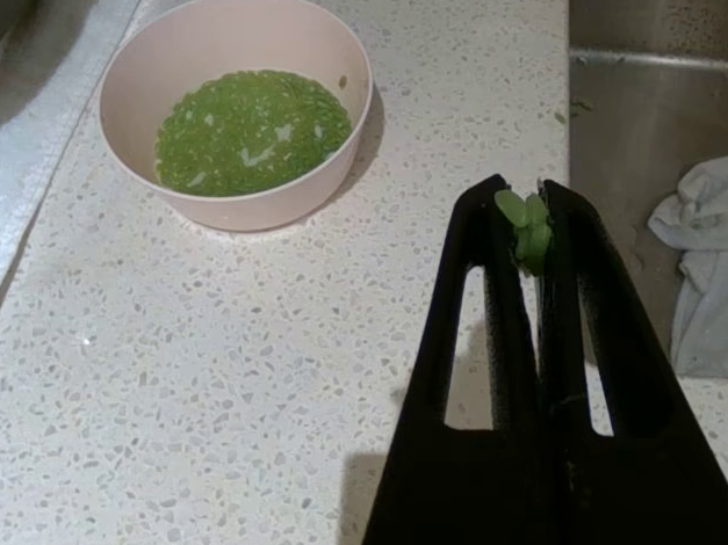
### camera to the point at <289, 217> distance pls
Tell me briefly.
In this image, the depth of the point at <289, 217> is roughly 33.8 centimeters.

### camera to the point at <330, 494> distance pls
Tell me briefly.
In this image, the depth of the point at <330, 494> is roughly 29.3 centimeters.

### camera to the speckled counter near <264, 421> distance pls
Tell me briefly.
In this image, the depth of the speckled counter near <264, 421> is roughly 30.8 centimeters.

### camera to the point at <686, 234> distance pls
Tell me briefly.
In this image, the depth of the point at <686, 234> is roughly 54.2 centimeters.

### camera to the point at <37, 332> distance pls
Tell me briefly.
In this image, the depth of the point at <37, 332> is roughly 33.4 centimeters.

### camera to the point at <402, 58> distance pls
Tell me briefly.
In this image, the depth of the point at <402, 58> is roughly 38.3 centimeters.

